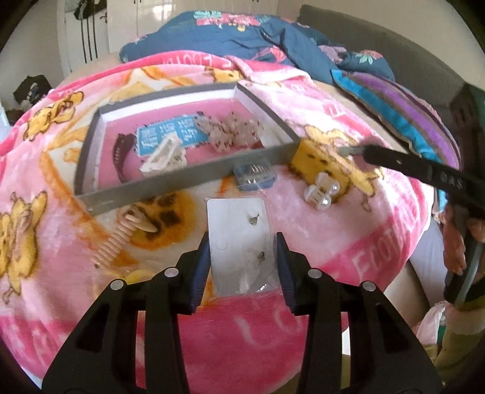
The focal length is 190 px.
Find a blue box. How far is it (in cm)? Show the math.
Location: (255, 176)
Opposite edges: (236, 180), (275, 171)
Size in the image = √((275 − 236)² + (180 − 171)²) = 40 px
True size ≈ 4.8 cm
Distance = focal length × true size ÷ size in the image = 190 × 4.8 ÷ 40 = 22.8 cm
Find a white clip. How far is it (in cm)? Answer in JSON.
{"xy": [162, 153], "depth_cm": 20.9}
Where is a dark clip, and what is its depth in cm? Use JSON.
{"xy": [120, 151], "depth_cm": 20.0}
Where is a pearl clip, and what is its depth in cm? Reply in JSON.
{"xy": [321, 191], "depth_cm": 21.4}
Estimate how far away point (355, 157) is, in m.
0.162
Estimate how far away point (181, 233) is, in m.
0.178
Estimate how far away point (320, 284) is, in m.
0.068
